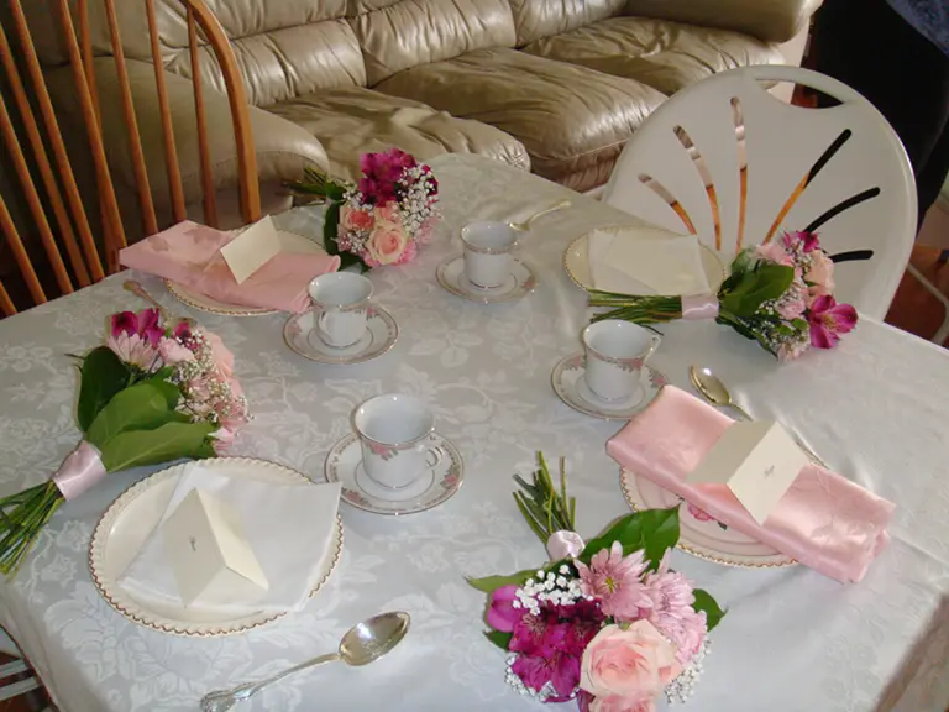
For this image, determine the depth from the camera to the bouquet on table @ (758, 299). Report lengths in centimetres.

132.4

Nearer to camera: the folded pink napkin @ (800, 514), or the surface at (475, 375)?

folded pink napkin @ (800, 514)

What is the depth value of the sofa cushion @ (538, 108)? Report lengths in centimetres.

288.2

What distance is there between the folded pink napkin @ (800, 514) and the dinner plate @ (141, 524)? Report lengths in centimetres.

54.4

